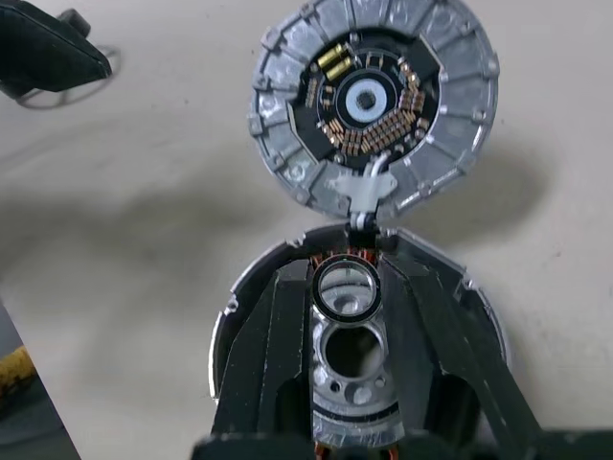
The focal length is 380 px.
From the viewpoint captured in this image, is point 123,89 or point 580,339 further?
point 123,89

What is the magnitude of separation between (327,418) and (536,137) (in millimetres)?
166

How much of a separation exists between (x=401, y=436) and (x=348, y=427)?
16 mm

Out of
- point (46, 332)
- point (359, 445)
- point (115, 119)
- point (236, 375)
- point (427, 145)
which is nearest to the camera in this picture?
point (236, 375)

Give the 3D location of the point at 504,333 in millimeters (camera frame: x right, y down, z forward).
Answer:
(63, 33, 118)

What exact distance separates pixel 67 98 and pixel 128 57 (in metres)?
0.057

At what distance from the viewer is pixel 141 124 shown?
0.246m

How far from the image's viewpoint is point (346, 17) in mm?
138

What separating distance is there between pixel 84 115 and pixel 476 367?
0.290 m

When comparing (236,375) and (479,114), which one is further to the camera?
(479,114)

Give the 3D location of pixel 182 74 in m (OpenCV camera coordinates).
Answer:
(-0.086, -0.111, 0.269)

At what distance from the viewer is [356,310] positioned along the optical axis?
0.122 meters

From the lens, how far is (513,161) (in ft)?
0.593

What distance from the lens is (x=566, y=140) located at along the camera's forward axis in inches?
7.17

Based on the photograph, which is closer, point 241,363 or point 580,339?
point 241,363

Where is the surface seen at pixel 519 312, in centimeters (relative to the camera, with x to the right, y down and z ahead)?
(8.3, 3.2, 14.3)

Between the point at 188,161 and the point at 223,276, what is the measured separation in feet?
0.270

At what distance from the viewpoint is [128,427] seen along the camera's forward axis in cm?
14.2

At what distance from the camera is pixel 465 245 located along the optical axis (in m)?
0.162

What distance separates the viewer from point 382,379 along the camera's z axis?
0.384 feet

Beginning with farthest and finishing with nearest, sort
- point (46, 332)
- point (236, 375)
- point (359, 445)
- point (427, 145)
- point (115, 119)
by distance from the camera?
1. point (115, 119)
2. point (46, 332)
3. point (427, 145)
4. point (359, 445)
5. point (236, 375)

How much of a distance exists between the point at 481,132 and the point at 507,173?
0.059 metres

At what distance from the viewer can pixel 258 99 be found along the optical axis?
0.483 feet
